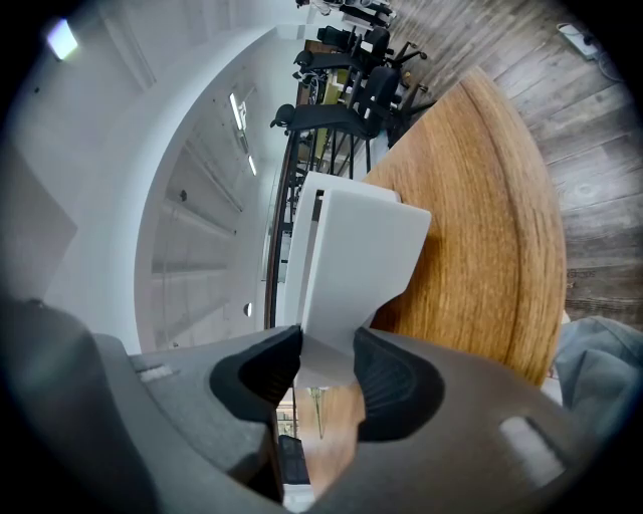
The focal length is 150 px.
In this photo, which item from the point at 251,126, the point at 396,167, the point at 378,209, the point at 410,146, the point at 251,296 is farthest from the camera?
the point at 251,296

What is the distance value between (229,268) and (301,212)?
6.058m

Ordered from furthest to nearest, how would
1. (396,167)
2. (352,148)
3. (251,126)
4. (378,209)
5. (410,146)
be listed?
(251,126) > (352,148) > (396,167) > (410,146) > (378,209)

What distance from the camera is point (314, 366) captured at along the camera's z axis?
0.115 meters

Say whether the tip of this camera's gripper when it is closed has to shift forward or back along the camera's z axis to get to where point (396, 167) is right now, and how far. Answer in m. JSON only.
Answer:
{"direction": "forward", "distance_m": 0.027}

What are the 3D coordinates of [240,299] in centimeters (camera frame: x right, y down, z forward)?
(-303.0, 160.6, 510.3)

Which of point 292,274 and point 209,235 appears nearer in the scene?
point 292,274

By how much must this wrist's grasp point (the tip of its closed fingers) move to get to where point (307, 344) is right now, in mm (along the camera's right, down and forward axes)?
(-5, 16, 1)

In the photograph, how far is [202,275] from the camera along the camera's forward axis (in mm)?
3615

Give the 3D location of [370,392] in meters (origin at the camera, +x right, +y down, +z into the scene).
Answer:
(0.032, 0.092, 0.081)

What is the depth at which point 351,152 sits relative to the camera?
1.242 meters

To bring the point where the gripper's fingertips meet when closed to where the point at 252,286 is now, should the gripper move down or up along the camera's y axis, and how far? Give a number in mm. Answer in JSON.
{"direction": "down", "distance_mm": 1077}

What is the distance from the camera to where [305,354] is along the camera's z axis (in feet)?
0.361

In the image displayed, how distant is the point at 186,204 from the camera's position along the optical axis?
2654 mm

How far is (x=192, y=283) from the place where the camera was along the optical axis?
319.0cm

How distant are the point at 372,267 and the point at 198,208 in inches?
177.66

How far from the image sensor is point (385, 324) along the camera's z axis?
0.428ft

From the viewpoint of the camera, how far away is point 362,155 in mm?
1659

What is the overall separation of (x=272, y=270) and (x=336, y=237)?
101.1 centimetres

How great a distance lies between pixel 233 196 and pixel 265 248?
219.7cm

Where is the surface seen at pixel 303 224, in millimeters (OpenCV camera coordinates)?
(-16, -26, 124)

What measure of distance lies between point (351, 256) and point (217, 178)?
198.68 inches

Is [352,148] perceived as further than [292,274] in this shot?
Yes

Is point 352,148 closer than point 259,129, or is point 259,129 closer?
point 352,148

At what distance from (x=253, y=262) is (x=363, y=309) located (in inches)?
230.06

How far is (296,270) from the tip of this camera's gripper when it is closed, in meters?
0.049

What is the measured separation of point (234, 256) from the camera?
5.143 m
